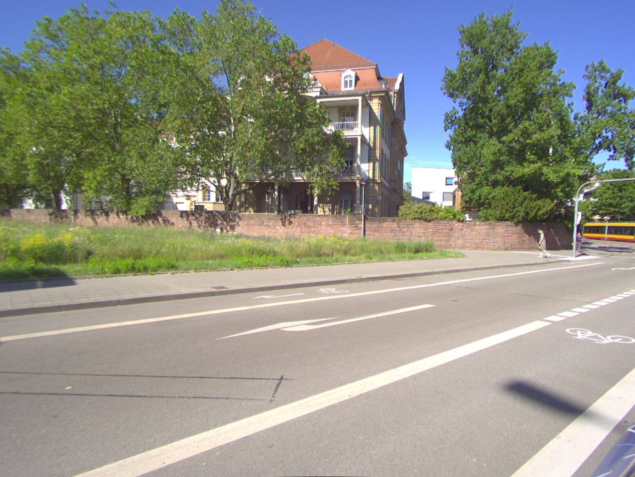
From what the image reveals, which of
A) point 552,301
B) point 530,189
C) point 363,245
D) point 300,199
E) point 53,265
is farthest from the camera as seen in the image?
point 300,199

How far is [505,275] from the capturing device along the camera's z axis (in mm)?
14694

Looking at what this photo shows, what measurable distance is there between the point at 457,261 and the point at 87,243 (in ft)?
49.5

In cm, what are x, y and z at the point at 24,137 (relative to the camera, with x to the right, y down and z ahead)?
(-2260, -749, 3076)

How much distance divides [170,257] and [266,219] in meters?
18.8

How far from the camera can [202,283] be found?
1017 centimetres

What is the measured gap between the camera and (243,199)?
4629 centimetres

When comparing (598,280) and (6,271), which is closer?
(6,271)

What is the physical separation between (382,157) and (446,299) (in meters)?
38.3

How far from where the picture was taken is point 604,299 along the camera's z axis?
938 centimetres

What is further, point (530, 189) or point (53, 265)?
point (530, 189)

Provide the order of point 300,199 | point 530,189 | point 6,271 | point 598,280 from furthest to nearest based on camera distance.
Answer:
point 300,199 > point 530,189 > point 598,280 > point 6,271

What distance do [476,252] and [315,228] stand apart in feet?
38.5

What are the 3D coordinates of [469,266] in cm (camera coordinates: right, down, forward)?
(649, 114, 1675)

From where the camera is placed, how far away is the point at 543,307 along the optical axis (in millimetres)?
8114

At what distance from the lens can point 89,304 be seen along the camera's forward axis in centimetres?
776

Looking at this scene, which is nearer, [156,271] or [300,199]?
[156,271]

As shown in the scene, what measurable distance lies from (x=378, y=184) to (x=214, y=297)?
34829 millimetres

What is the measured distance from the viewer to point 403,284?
11.6 meters

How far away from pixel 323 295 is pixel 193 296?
299cm

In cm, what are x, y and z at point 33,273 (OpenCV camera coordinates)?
(-695, 82, 979)

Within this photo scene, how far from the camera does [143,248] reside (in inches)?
517

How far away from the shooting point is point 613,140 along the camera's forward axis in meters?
30.2
